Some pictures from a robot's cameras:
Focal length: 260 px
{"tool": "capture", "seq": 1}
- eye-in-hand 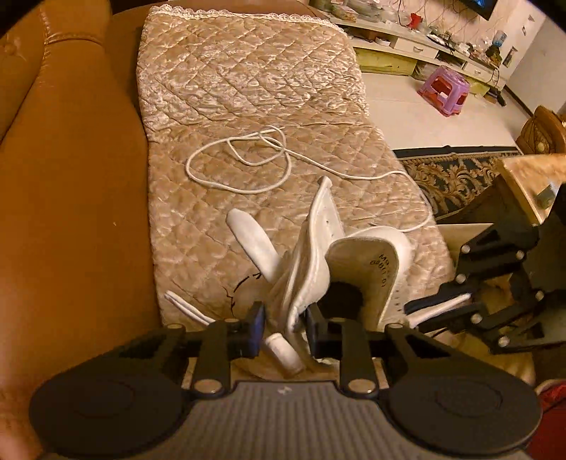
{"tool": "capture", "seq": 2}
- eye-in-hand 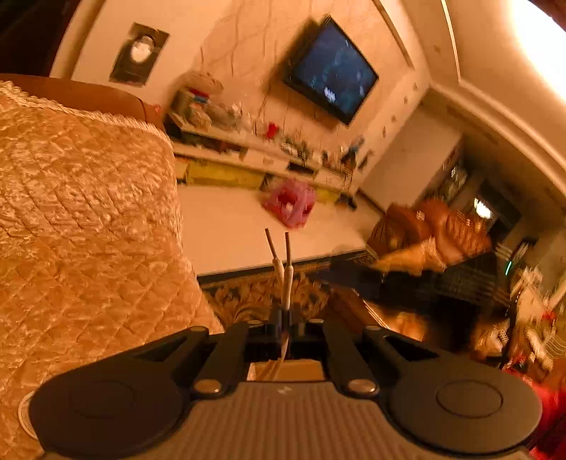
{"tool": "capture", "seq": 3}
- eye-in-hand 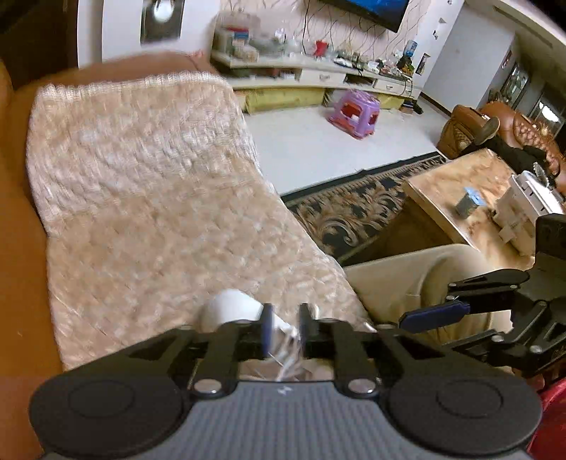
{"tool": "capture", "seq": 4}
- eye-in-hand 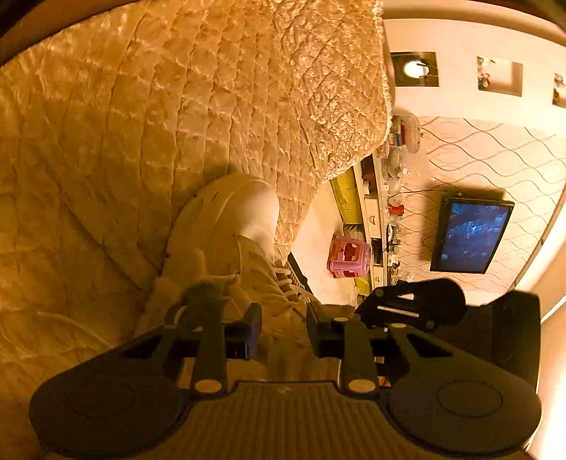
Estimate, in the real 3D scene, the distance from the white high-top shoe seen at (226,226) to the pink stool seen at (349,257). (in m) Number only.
1.77

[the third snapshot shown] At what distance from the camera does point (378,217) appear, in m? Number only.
1.20

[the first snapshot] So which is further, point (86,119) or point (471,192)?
point (471,192)

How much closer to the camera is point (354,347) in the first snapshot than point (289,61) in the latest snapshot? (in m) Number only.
0.37

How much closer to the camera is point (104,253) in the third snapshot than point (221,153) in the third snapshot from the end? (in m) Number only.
1.27

